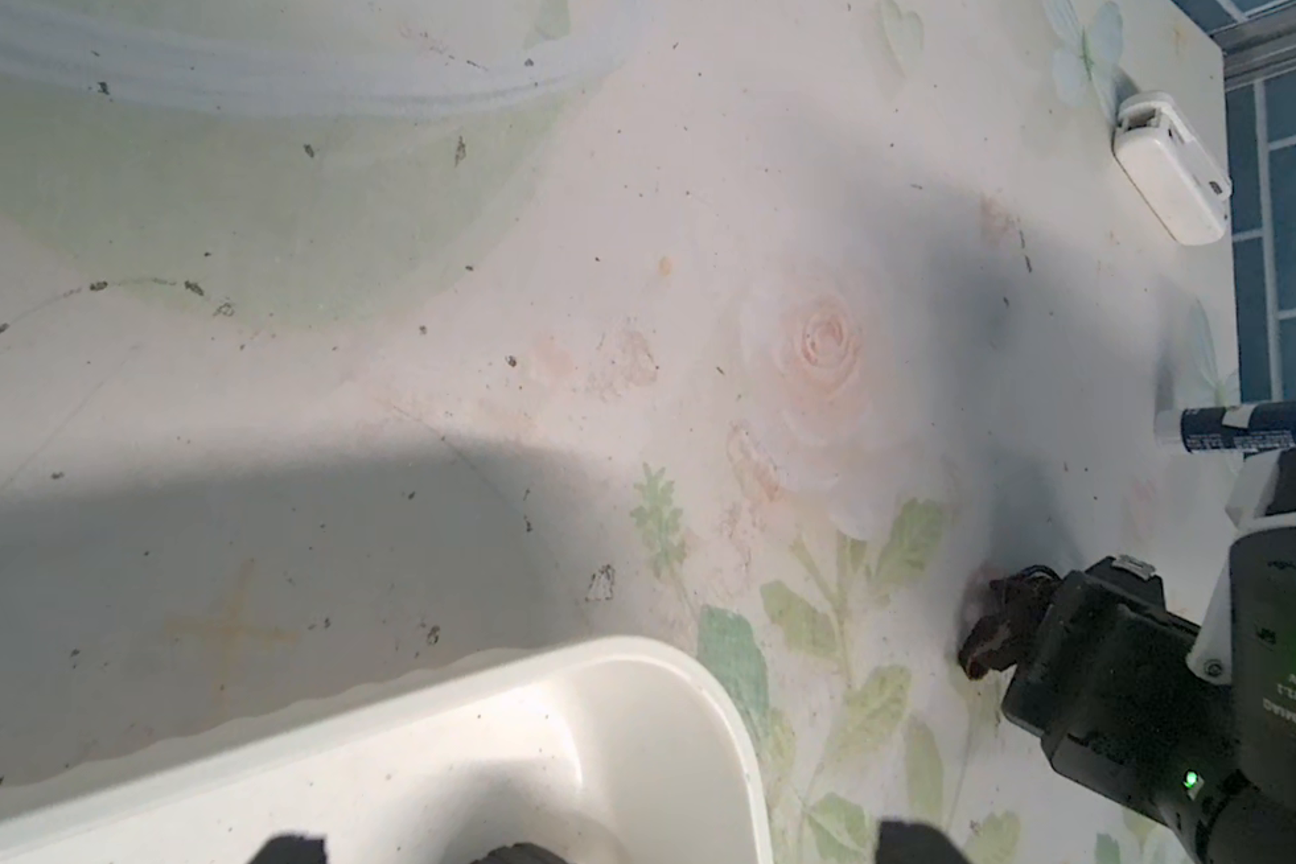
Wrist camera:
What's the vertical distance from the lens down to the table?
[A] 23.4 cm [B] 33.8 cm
A
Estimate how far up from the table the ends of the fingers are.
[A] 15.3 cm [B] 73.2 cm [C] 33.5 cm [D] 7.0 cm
A
